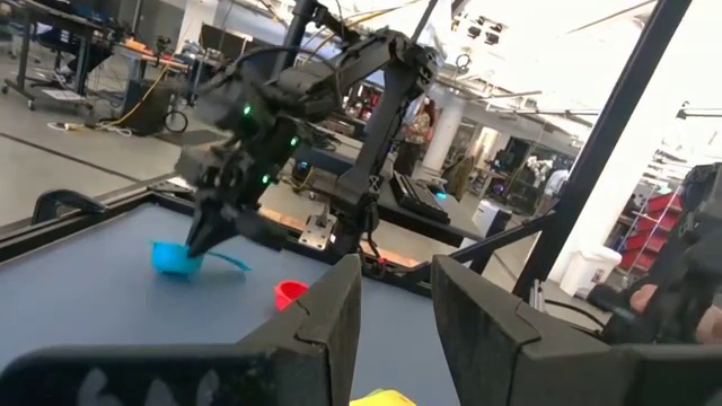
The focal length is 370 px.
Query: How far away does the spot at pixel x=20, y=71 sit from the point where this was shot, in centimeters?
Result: 342.6 centimeters
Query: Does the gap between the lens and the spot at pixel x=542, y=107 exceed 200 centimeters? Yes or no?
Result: yes
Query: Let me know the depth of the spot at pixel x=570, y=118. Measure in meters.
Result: 4.279 meters
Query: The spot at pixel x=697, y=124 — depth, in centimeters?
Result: 373.4 centimeters
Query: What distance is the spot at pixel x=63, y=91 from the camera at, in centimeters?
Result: 359.5 centimeters
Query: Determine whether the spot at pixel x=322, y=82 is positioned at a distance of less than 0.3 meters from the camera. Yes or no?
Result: no
